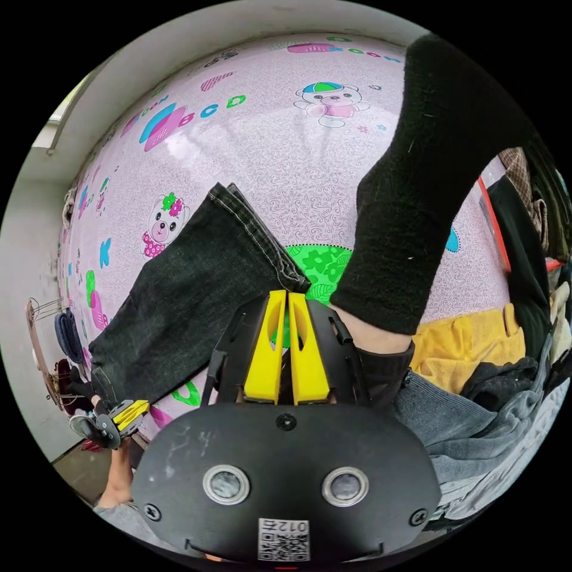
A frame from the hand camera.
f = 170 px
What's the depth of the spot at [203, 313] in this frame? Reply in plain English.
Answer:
0.324 m or so.
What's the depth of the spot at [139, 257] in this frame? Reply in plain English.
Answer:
0.360 m or so.
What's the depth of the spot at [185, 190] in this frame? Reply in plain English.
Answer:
0.318 m or so.
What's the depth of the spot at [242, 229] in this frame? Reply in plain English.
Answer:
0.286 m or so.
